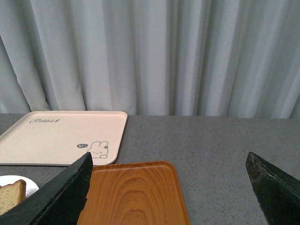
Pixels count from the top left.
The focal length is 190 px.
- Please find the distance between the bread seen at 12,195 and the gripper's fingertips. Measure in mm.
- 375 millimetres
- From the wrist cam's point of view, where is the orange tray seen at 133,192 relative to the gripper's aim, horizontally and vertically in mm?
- left by 46 millimetres, then down by 283 millimetres
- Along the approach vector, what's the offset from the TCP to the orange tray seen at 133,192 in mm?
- 193 millimetres
